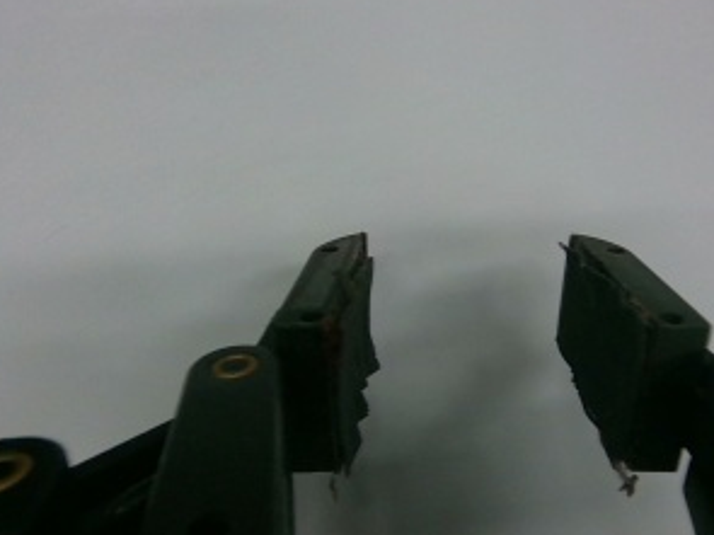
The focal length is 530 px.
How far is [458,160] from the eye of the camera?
16.3cm

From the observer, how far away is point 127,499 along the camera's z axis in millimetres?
68

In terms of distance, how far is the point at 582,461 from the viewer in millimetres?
138

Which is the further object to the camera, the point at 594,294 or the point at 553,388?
the point at 553,388

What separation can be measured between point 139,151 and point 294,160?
0.047m

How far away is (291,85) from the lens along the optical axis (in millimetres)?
173

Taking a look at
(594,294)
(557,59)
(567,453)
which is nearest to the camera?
(594,294)

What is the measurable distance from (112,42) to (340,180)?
3.56 inches

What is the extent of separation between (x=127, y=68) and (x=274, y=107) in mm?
50

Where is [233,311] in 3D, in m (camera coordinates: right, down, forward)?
(-0.034, 0.012, 0.153)

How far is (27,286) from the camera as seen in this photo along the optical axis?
0.157 meters

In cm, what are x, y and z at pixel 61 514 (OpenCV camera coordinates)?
(-3.2, 2.7, 6.1)

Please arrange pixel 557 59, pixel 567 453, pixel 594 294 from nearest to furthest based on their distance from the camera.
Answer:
pixel 594 294, pixel 567 453, pixel 557 59

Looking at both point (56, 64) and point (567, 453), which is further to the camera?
point (56, 64)

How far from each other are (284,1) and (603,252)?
5.74 inches

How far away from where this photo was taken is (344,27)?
0.179m

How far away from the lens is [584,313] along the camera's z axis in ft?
0.306

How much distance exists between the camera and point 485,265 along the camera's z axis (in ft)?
0.504

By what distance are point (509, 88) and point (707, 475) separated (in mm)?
137

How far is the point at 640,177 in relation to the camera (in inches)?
6.25

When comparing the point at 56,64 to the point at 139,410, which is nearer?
the point at 139,410

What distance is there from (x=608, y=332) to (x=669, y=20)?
0.154 meters

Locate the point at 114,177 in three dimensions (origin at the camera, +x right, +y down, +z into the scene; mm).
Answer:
(-71, -27, 165)
